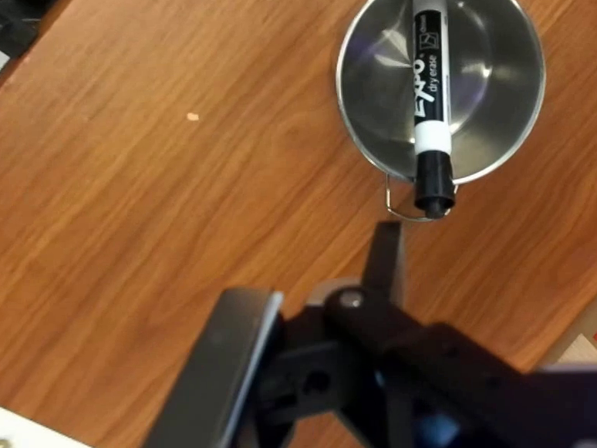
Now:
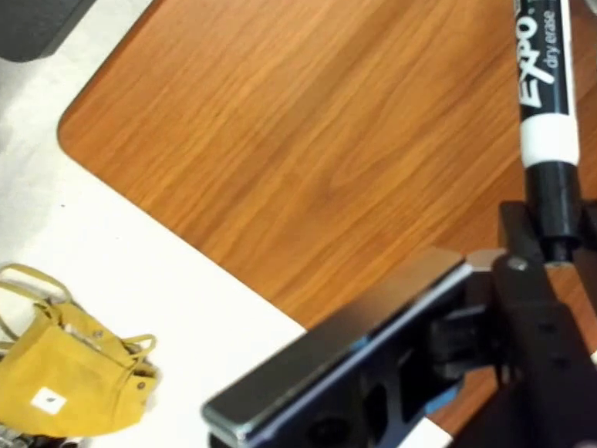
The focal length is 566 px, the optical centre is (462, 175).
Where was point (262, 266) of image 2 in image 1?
[81, 413]
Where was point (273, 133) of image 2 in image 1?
[79, 279]
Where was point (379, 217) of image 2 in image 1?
hidden
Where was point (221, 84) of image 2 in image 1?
[15, 238]
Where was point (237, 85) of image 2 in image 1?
[33, 237]
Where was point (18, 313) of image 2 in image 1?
out of view
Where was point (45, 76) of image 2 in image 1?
out of view
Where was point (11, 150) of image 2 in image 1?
out of view
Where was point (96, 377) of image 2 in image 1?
out of view
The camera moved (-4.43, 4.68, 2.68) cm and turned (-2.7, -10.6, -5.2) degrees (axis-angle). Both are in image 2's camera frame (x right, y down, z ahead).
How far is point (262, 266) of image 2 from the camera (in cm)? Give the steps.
Same point in image 1: (81, 413)
Lens distortion: small
With the camera's turn undone = (81, 413) rotated by (2.7, 10.6, 5.2) degrees = (206, 334)
Disparity in y = 334 - 266 = 68 px
Pixels from centre = 334 - 175 = 159 px
Depth = (focal length * move down - pixels from centre * move ahead) / disparity = (566 * 4.68 - 159 * 2.68) / 68 = (2648.88 - 426.12) / 68 = 2222.76 / 68 = 32.7 cm
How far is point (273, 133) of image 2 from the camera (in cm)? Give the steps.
Same point in image 1: (79, 279)
Lens distortion: small
With the camera's turn undone = (79, 279) rotated by (2.7, 10.6, 5.2) degrees = (212, 216)
Disparity in y = 216 - 133 = 83 px
Pixels from centre = 216 - 175 = 41 px
Depth = (focal length * move down - pixels from centre * move ahead) / disparity = (566 * 4.68 - 41 * 2.68) / 83 = (2648.88 - 109.88) / 83 = 2539 / 83 = 30.6 cm
